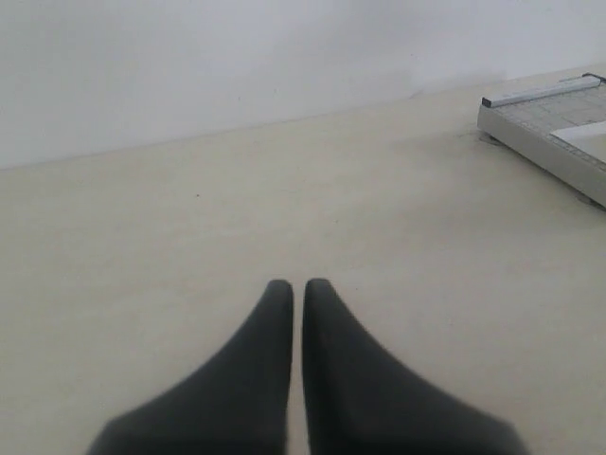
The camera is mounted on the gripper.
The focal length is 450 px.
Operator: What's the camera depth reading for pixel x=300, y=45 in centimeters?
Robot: 62.9
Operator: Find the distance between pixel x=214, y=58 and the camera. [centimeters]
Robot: 61.0
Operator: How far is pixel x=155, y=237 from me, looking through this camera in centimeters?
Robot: 46.8
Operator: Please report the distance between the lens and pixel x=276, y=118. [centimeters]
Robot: 67.9
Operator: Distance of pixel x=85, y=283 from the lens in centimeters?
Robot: 41.7
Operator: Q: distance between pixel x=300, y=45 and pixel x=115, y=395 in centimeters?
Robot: 48.7
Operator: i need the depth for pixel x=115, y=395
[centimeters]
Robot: 31.7
